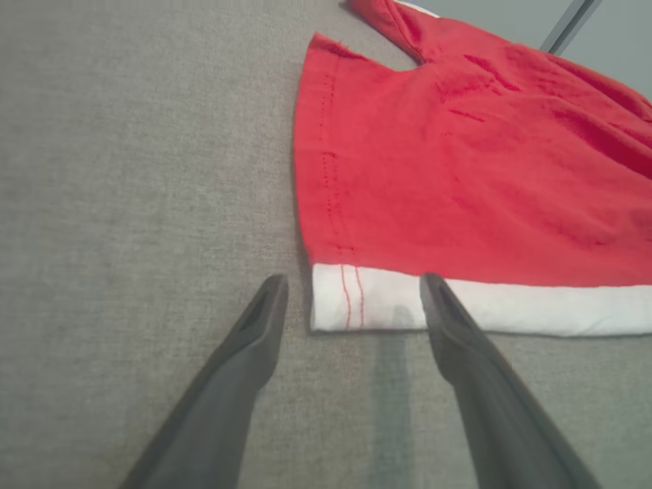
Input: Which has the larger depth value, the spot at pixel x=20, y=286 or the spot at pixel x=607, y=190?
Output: The spot at pixel x=607, y=190.
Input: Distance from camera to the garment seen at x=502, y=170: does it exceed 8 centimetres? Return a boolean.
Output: True
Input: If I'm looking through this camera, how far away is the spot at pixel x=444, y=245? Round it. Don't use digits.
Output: Fourteen centimetres.
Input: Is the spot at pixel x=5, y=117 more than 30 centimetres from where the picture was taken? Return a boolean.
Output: False
